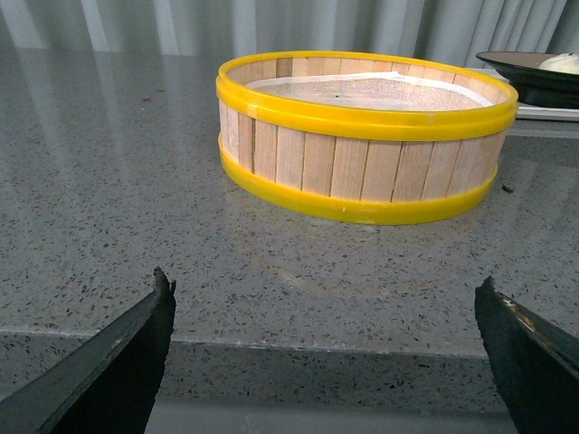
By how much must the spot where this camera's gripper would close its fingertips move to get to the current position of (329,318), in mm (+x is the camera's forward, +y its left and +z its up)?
(51, -8, -19)

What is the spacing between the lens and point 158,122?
36.6 centimetres

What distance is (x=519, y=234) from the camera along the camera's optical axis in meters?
0.215

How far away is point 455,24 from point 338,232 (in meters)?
0.670

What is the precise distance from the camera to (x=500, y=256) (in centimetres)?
19.5

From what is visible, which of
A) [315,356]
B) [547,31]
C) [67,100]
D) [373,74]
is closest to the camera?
[315,356]

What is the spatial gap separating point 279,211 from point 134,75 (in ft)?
1.516

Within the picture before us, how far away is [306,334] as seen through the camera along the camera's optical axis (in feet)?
0.476

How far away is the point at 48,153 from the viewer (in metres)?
0.287

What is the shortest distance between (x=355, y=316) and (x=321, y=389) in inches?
1.31

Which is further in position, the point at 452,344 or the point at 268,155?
the point at 268,155

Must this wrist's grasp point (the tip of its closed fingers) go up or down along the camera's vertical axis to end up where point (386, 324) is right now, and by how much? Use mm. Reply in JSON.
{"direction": "down", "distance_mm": 21}

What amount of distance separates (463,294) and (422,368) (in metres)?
0.045

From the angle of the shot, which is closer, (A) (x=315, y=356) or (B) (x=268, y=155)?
(A) (x=315, y=356)

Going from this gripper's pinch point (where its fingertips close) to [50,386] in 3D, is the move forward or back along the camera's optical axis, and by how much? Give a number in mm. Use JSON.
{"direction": "back", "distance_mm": 39}

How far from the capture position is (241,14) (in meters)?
0.688

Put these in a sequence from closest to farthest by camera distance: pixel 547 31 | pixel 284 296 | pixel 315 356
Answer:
pixel 315 356, pixel 284 296, pixel 547 31

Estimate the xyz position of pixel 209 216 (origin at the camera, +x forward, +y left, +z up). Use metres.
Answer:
(0.217, 0.048, 0.003)

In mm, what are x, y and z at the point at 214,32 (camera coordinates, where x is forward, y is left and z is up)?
(726, 150, 385)

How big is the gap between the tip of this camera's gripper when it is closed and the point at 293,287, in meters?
0.067

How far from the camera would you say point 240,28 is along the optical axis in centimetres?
70.1

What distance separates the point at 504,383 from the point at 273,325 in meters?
0.085

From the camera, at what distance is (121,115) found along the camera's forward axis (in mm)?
382

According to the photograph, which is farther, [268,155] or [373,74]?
[373,74]

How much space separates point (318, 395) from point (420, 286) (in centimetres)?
6.9

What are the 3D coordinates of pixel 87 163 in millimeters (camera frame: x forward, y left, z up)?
(275, 155, 45)

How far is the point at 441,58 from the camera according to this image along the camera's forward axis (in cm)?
71.9
